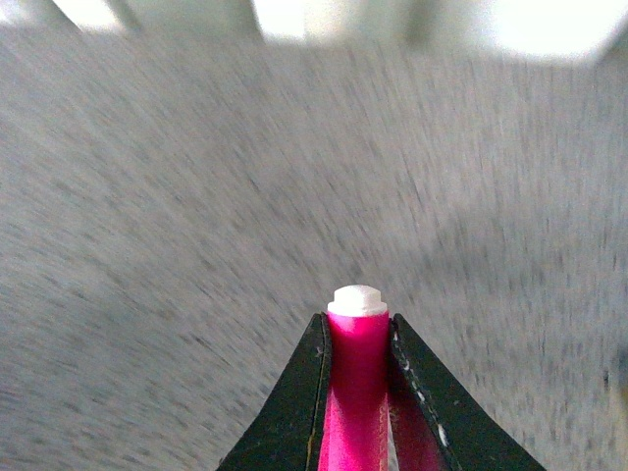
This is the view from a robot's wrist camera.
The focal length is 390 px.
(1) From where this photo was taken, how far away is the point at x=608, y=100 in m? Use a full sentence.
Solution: The point at x=608, y=100 has a depth from the camera of 0.182 m.
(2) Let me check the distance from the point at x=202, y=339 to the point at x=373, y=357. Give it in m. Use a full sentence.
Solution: Measured in 3D, the distance from the point at x=202, y=339 to the point at x=373, y=357 is 0.099 m.
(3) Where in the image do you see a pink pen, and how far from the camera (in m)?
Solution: x=359, y=377, 0.086 m
